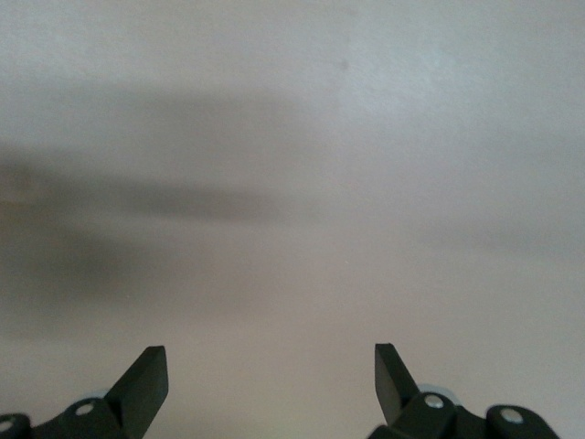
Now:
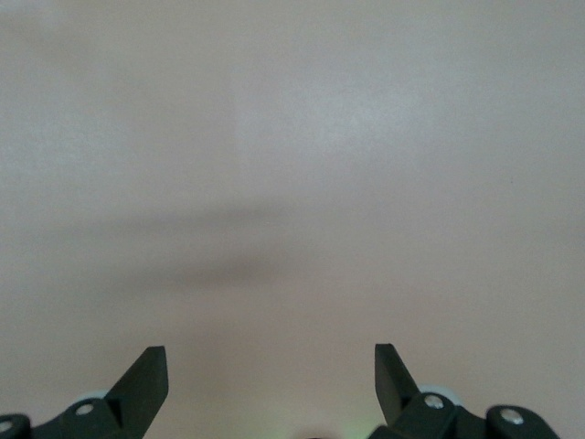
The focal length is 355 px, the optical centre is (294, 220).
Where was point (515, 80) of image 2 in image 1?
out of view
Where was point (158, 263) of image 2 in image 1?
[173, 291]
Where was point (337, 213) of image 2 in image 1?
[443, 270]
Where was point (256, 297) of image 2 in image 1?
[301, 353]
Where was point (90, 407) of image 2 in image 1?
on the gripper
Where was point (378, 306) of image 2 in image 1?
[453, 386]
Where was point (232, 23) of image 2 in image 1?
out of view
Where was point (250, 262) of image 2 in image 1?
[305, 310]
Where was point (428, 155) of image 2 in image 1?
out of view
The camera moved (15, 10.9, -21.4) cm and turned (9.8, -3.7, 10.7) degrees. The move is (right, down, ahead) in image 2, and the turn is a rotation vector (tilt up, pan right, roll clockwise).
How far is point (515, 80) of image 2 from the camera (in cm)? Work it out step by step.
Same point in image 1: out of view, so can't triangulate
Depth by eye ≈ 57.9 cm
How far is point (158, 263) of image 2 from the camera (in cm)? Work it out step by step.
Same point in image 1: (173, 291)
Lens distortion: small
Corrected for the turn = (173, 291) rotated by (-9.8, 3.7, -10.7) degrees = (214, 375)
Disparity in y = 375 - 263 = 112 px
Pixels from centre = 375 - 220 = 155 px
Depth = (focal length * move down - pixels from centre * move ahead) / disparity = (355 * 10.9 - 155 * (-21.4)) / 112 = (3869.5 - (-3317)) / 112 = 7186.5 / 112 = 64.2 cm
